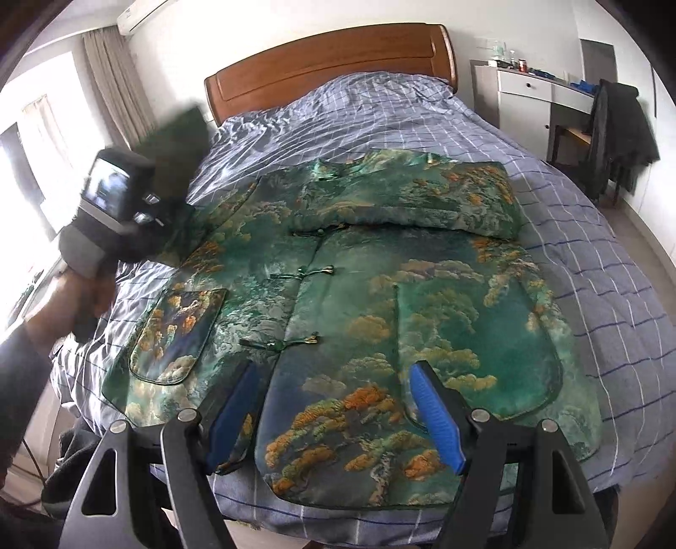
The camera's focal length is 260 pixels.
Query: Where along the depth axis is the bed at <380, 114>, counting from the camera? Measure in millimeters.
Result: The bed at <380, 114> sits about 925 mm away.
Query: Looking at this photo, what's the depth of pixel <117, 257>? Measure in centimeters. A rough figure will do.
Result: 17 cm or so.
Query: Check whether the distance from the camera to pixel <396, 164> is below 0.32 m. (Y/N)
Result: N
